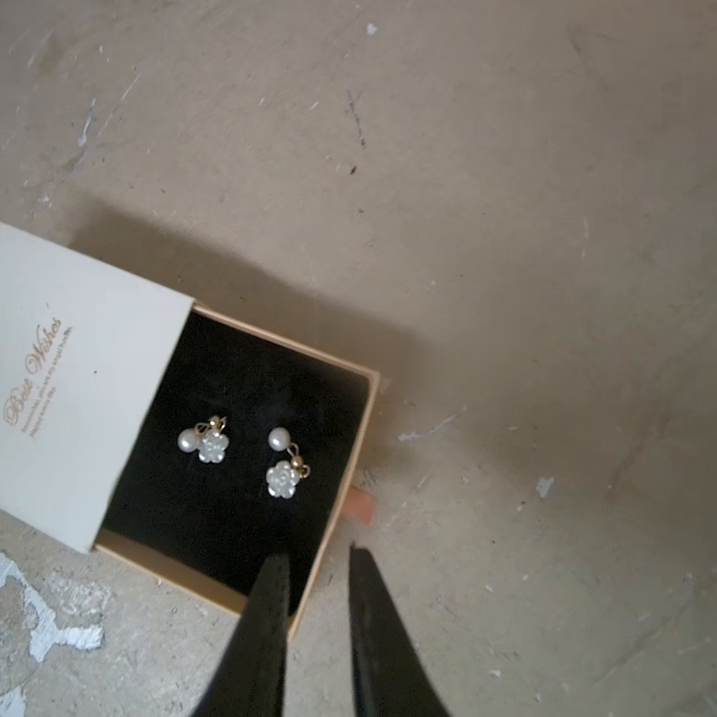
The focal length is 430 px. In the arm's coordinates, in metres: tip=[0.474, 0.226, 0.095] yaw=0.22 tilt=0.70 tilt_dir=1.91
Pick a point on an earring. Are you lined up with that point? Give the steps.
Earring: pixel (202, 437)
Spot straight below the gripper: (335, 530)
Gap right in the image: about -0.050 m
Gap up in the image: about 0.030 m
Image right, in the arm's axes = (cos(yaw), sin(yaw)) = (cos(0.22), sin(0.22)) = (0.976, 0.218)
Image up, in the arm's axes = (-sin(yaw), cos(yaw)) = (-0.218, 0.976)
Move = gap right * image right + gap up * image up = -0.050 * (0.976, 0.218) + 0.030 * (-0.218, 0.976) = (-0.055, 0.018) m
Target = tip + move = (0.474, 0.226) + (-0.055, 0.018) = (0.419, 0.244) m
Distance to move = sqrt((-0.055)^2 + 0.018^2) = 0.058 m
Lined up (within 0.02 m)? 0.058 >= 0.02, so no
